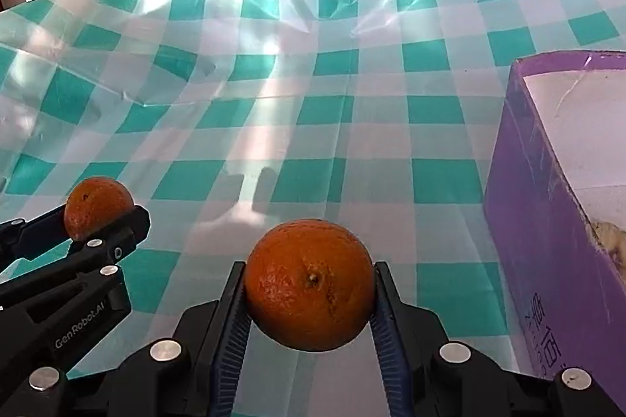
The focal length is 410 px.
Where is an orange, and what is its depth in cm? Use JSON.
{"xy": [308, 274], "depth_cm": 10.6}
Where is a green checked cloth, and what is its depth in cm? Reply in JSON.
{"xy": [260, 82], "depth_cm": 49.9}
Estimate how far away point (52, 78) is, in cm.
40.3
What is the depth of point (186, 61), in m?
0.525
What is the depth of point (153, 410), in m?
0.061
